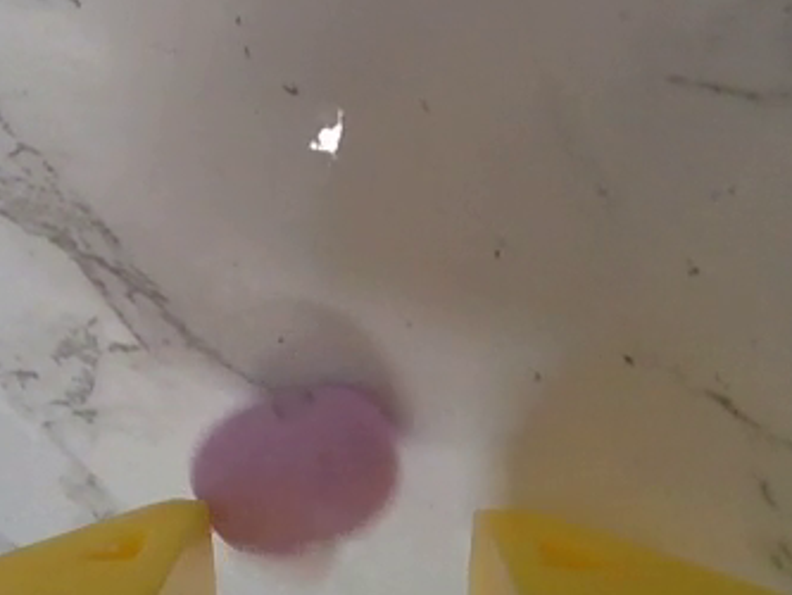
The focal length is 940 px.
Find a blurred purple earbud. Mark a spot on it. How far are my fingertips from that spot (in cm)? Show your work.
Where the fingertips would meet: pixel (341, 545), depth ≈ 9.3 cm
Blurred purple earbud: pixel (298, 467), depth ≈ 9.7 cm
Ahead = object depth - fingertip depth = 9.7 - 9.3 = 0.4 cm
Right of the fingertips ≈ -0.4 cm
Down from the fingertips ≈ -0.7 cm
Straight-line distance = √(ahead² + right² + down²) = √(0.4² + (-0.4)² + (-0.7)²) = 0.9 cm
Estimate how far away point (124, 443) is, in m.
0.12
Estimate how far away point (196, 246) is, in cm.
9.7
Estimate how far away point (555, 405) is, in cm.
8.6
